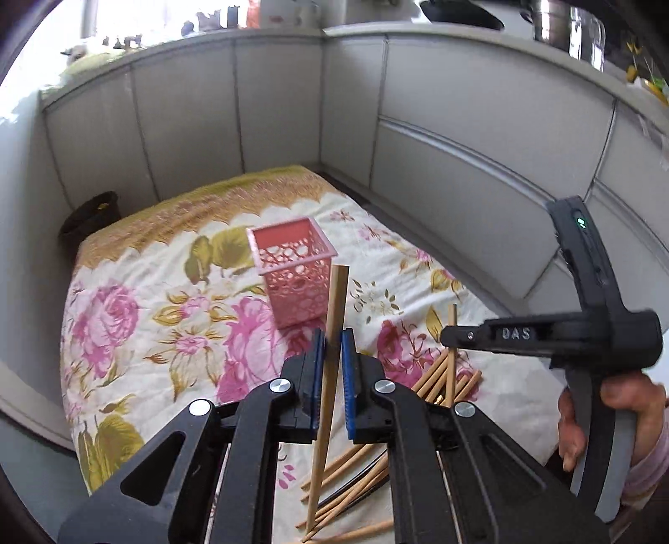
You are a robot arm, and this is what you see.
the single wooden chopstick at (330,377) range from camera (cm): 11.9
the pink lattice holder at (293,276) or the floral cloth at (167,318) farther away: floral cloth
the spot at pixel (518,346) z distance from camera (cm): 16.1
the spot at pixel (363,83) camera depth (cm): 77.3
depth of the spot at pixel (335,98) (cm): 93.4
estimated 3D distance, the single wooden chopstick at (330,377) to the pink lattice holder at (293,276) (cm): 14.3
